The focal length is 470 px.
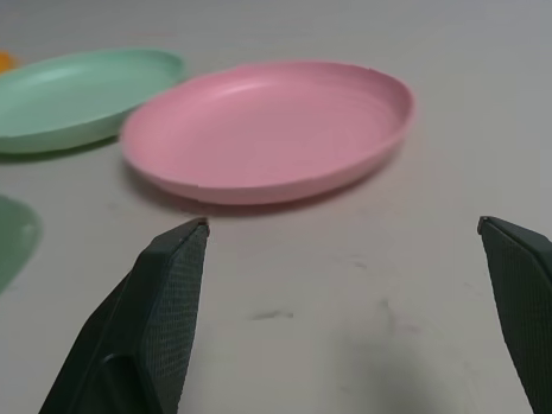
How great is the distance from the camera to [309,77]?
15.00 inches

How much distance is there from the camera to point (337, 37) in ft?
1.629

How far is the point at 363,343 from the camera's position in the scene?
0.189m

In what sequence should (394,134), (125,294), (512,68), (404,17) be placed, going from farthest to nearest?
(404,17), (512,68), (394,134), (125,294)

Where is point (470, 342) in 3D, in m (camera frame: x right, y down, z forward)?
(0.078, 0.054, 0.183)

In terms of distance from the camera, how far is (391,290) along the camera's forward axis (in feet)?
0.688

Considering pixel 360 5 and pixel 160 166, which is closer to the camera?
pixel 160 166

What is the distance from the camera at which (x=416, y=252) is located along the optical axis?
0.745ft

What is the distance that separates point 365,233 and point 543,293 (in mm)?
155

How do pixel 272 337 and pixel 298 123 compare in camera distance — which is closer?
pixel 272 337

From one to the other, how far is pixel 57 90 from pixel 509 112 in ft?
1.256

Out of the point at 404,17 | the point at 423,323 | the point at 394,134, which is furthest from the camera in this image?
the point at 404,17

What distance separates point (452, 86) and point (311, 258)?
8.90 inches

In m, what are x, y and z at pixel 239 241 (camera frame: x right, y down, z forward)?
(-0.019, 0.018, 0.248)

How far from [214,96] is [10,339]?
0.763ft

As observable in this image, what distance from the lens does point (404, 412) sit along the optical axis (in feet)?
0.536

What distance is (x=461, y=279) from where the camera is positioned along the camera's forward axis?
8.26 inches

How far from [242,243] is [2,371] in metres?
0.117

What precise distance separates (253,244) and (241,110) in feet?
0.490

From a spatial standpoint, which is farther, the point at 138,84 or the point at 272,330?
the point at 138,84

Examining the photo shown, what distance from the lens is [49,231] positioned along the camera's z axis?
0.270 m

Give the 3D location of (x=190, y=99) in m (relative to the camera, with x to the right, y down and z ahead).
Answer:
(-0.065, -0.083, 0.365)

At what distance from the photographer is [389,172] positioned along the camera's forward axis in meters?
0.283
